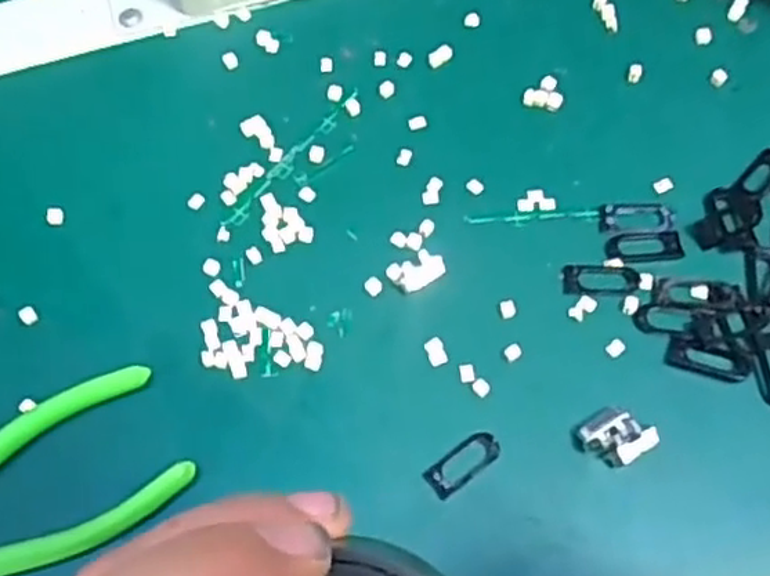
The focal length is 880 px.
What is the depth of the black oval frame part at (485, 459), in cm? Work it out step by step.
Edges: (432, 489), (495, 438)
True size ≈ 2.9 cm
Size in the image = √((495 − 432)² + (489 − 438)²) = 81 px
Distance from the camera = focal length × true size ÷ size in the image = 880 × 2.9 ÷ 81 = 31.5 cm
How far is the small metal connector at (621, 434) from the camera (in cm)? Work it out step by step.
Edges: (572, 431), (659, 441)
True size ≈ 3.1 cm
Size in the image = √((659 − 572)² + (441 − 431)²) = 88 px
Distance from the camera = focal length × true size ÷ size in the image = 880 × 3.1 ÷ 88 = 31.0 cm
